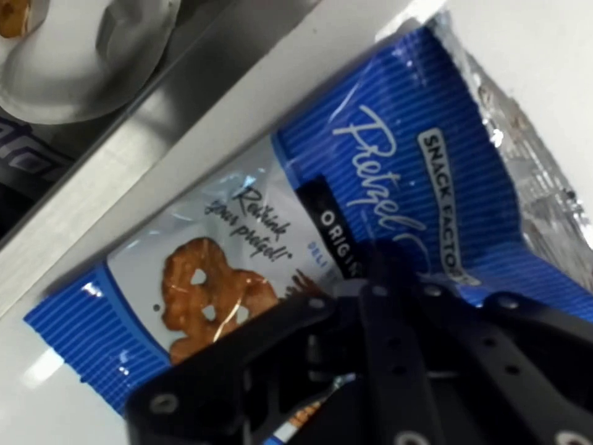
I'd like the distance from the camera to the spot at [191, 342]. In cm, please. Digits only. 16.5
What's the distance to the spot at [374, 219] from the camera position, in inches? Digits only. 6.2
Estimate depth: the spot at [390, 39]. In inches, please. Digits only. 6.0
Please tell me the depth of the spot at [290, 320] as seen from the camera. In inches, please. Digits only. 4.4
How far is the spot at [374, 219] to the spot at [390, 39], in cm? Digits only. 6.1
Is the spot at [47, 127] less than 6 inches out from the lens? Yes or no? No
